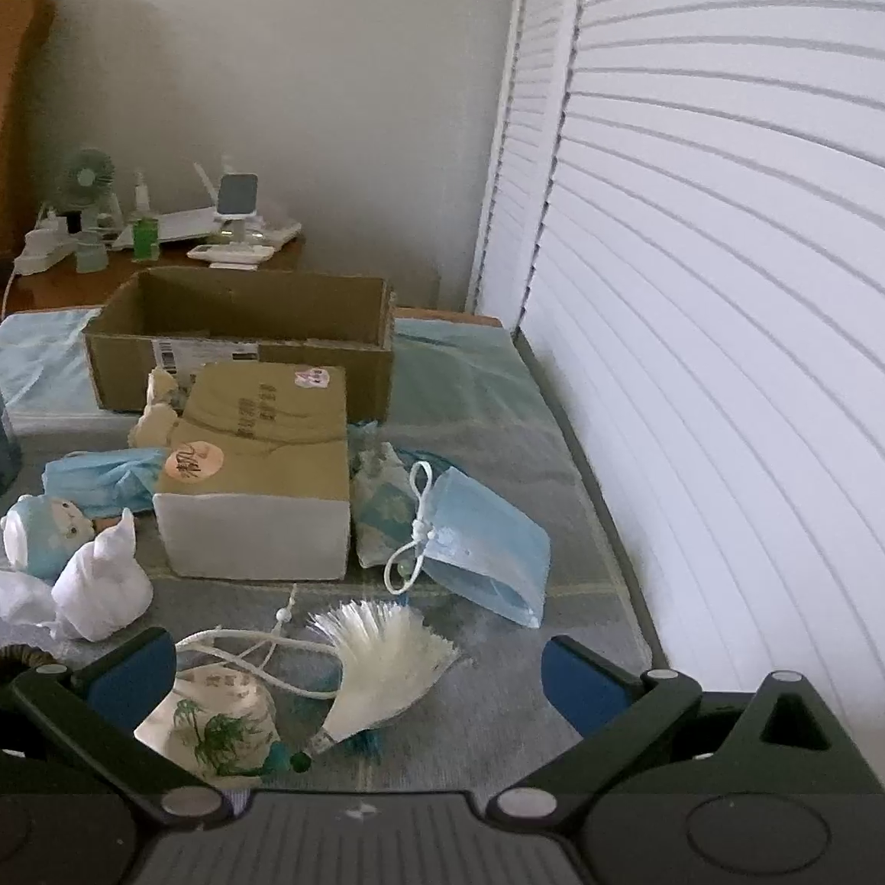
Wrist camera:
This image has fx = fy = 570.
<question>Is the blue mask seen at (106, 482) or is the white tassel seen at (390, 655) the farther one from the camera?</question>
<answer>blue mask</answer>
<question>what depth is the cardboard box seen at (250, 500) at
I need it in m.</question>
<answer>0.260</answer>
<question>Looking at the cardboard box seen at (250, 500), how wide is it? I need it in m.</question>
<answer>0.091</answer>
